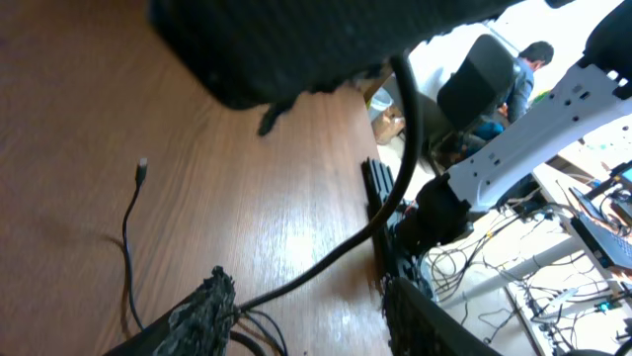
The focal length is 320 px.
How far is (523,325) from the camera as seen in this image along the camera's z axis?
1991 mm

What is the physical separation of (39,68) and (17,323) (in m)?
0.319

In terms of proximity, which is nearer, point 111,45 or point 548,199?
point 111,45

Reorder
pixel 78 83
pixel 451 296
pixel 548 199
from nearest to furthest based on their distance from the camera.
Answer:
pixel 78 83, pixel 548 199, pixel 451 296

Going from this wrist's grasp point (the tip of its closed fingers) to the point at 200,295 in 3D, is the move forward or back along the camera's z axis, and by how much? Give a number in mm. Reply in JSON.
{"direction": "back", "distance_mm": 18}

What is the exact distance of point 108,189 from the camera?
1.162 feet

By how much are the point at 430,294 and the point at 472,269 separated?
1803 mm

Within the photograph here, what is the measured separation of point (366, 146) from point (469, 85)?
215.1 cm

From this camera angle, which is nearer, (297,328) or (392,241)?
(297,328)

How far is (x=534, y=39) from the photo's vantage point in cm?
252.4

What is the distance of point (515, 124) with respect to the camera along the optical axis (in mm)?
381

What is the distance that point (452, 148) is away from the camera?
304.7 cm

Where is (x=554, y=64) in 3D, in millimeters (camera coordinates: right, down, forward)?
(1920, -919, 2560)

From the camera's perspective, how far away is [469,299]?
1.749m

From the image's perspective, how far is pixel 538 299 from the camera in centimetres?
202.1

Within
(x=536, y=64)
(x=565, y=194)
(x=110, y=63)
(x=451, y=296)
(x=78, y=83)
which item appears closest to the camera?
(x=78, y=83)

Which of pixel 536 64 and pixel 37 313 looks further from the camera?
pixel 536 64

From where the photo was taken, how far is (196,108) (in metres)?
0.511

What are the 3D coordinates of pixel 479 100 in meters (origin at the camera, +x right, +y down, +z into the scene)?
(1.214, -0.584, 2.379)

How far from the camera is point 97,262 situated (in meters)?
0.305

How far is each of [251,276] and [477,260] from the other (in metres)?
2.116

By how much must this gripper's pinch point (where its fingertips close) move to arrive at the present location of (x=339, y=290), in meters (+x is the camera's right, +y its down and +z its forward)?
(0.032, 0.118, 0.342)

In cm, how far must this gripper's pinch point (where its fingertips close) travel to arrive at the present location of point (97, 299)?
28.5

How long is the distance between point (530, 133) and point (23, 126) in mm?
568

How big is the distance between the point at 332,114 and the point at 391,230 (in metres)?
0.326

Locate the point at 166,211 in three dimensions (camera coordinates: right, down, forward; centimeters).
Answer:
(-17.7, 3.8, 37.5)

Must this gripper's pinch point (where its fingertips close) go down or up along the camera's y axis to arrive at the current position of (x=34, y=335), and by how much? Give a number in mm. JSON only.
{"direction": "down", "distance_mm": 90}
